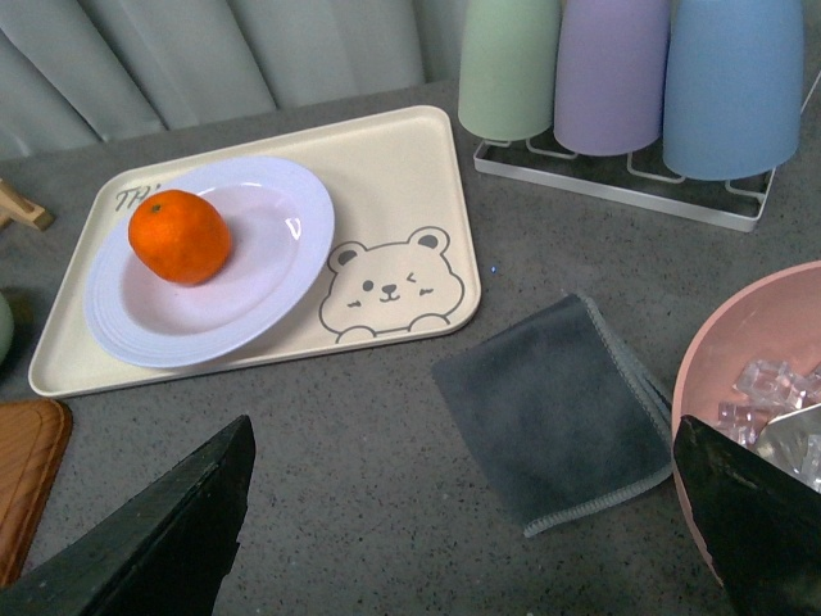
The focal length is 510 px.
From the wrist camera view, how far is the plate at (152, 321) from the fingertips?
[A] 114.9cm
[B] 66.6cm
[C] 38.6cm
[C]
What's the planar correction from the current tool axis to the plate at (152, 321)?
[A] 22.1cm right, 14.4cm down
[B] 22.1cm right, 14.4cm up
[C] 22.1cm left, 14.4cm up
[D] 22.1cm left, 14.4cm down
[D]
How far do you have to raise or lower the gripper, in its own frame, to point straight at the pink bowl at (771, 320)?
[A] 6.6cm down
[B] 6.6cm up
[A]
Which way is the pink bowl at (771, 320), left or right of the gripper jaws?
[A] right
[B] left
[A]
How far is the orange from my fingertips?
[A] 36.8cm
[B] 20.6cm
[A]
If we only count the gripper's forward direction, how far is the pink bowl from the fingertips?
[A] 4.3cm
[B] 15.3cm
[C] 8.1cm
[B]
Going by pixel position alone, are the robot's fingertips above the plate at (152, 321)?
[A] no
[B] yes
[A]
